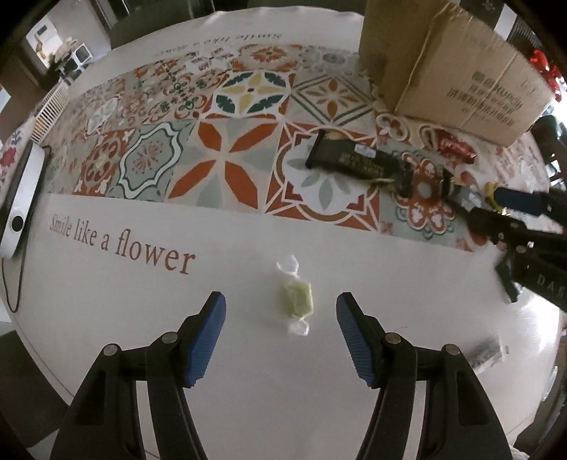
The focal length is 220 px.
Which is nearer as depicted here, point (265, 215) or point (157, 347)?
point (157, 347)

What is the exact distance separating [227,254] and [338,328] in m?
0.095

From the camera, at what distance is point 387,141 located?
174 mm

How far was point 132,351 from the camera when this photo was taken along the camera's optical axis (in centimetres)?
6.5

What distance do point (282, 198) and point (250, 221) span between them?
0.098 feet

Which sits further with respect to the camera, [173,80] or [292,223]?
[173,80]

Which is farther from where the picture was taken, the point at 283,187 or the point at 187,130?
the point at 187,130

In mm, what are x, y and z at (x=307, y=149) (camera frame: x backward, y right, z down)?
(-174, 23, -78)

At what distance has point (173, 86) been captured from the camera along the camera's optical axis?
8.52 inches

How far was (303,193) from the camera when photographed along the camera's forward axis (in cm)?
16.4

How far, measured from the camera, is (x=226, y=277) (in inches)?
5.96

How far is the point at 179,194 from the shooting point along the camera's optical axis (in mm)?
171

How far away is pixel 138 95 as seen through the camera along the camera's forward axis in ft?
0.734

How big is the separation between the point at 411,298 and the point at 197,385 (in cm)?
17.7

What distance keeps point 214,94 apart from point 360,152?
0.580 ft

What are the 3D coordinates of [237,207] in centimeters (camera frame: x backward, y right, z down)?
(-16.4, -3.3, -2.5)

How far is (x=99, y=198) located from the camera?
17.9 cm

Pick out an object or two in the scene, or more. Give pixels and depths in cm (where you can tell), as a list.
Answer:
- table (319, 354): 13.5 cm
- clear twisted wrapper (294, 299)
